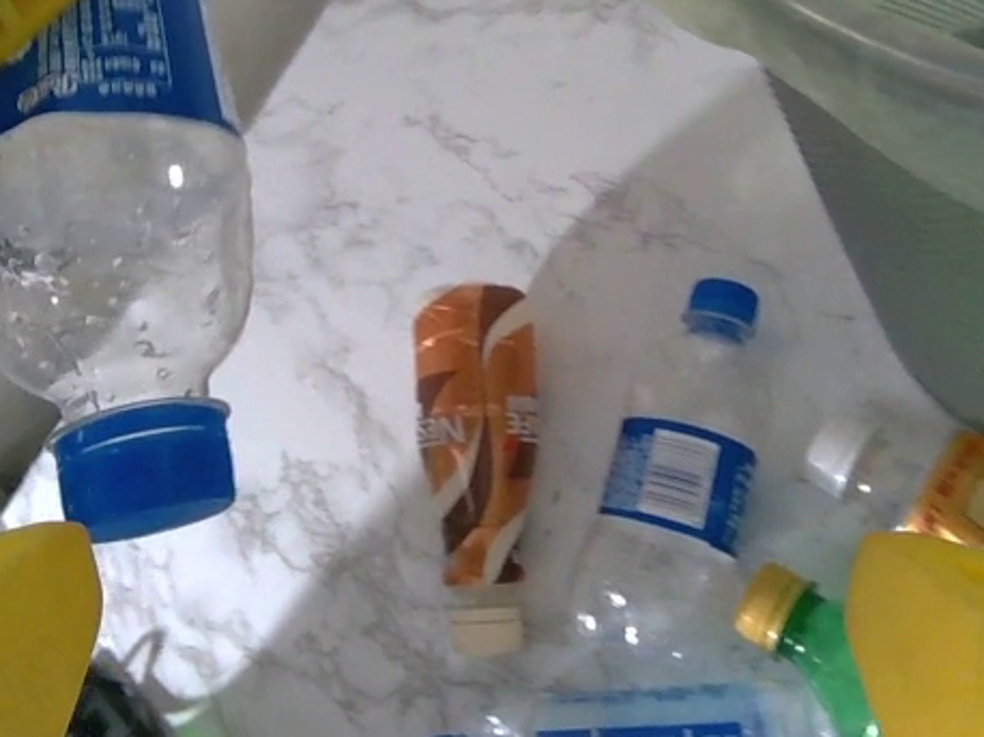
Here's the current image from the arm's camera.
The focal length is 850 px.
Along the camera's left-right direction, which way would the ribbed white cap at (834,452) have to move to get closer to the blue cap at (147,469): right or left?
left

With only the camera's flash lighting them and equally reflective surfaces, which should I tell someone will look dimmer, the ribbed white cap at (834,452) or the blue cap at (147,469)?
the ribbed white cap

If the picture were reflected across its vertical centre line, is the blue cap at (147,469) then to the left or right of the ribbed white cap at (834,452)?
right

